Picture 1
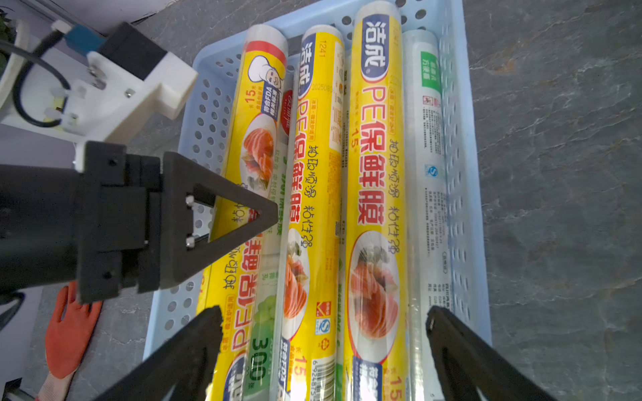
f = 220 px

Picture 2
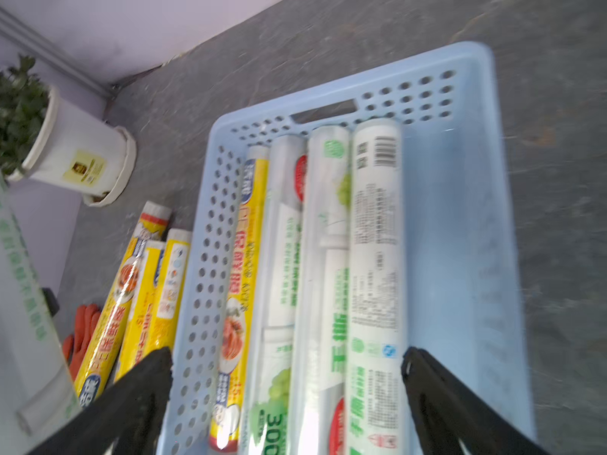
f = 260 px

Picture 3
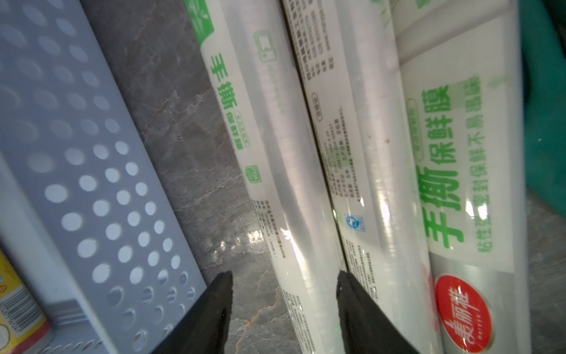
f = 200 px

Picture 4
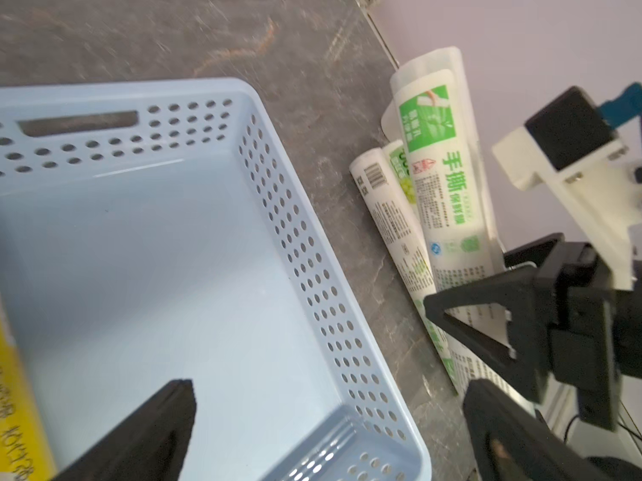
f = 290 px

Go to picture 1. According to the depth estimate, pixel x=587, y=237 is 16.2 centimeters from the camera.
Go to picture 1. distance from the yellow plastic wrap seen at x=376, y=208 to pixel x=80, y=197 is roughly 15.2 centimeters
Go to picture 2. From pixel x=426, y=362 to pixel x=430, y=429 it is 1.9 centimeters.
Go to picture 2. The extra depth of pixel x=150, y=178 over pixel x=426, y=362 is 35.8 centimeters.
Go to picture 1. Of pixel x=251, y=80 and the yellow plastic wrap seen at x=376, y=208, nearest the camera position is the yellow plastic wrap seen at x=376, y=208.
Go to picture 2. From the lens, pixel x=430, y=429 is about 8.6 centimeters away.
